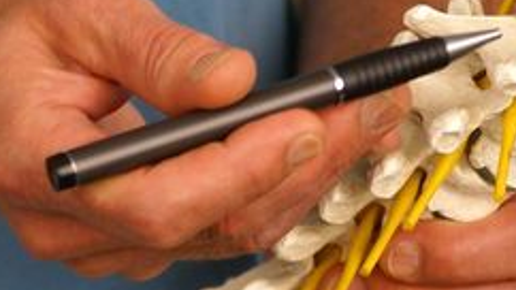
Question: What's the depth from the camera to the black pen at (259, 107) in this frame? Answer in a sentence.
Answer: The photo places the black pen at (259, 107) at a depth of 0.758 metres.

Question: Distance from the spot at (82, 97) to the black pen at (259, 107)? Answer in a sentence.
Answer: In the real scene, the black pen at (259, 107) and the spot at (82, 97) are separated by 0.057 metres, point to point.

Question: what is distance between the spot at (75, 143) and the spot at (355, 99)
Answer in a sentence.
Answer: From the spot at (75, 143) to the spot at (355, 99) it is 0.084 metres.

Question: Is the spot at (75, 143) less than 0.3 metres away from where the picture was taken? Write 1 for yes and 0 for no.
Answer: 0

